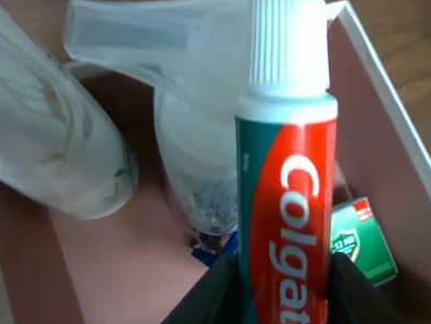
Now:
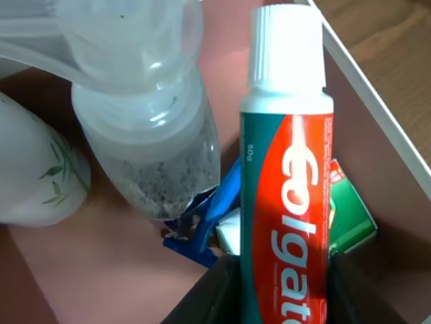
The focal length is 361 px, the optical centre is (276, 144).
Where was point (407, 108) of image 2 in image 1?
out of view
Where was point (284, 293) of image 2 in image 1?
moved
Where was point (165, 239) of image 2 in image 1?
[194, 249]
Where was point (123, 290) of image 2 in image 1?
[146, 290]
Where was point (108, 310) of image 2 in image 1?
[129, 307]
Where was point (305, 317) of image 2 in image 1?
moved
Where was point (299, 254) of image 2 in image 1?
moved
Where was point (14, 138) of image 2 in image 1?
[100, 139]
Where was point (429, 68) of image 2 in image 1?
out of view
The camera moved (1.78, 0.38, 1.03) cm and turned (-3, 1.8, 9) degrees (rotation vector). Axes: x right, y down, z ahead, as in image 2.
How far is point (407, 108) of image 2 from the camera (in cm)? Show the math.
Same point in image 1: out of view, so can't triangulate
Depth by eye: about 28.4 cm
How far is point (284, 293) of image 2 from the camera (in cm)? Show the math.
Same point in image 1: it moved, so can't triangulate
Depth by eye: about 7.7 cm
